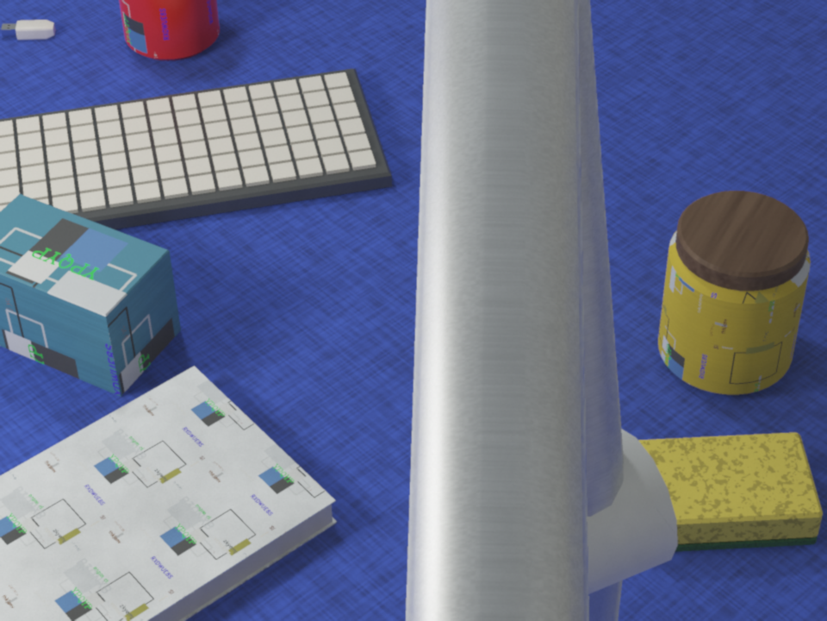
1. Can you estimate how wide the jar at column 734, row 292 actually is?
82 mm
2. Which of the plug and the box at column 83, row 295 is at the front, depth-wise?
the box
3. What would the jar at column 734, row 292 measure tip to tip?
125 mm
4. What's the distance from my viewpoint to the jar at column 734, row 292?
1035 mm
